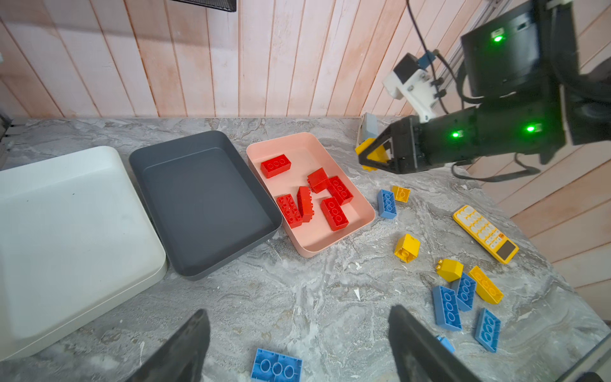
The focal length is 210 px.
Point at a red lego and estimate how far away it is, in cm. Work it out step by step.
Location: (329, 206)
Endpoints: (326, 199), (341, 228)
Apparent size = sqrt((341 - 326)^2 + (228 - 199)^2) = 33 px
True size ≈ 6.8 cm
Depth = focal length * true size / apparent size = 210 * 6.8 / 33 = 43.3 cm
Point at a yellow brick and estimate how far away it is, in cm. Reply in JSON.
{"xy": [448, 268], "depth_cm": 42.8}
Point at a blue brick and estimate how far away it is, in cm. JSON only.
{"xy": [444, 296], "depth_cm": 39.2}
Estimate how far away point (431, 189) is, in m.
0.599
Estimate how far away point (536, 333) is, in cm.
41.6
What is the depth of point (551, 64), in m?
0.181
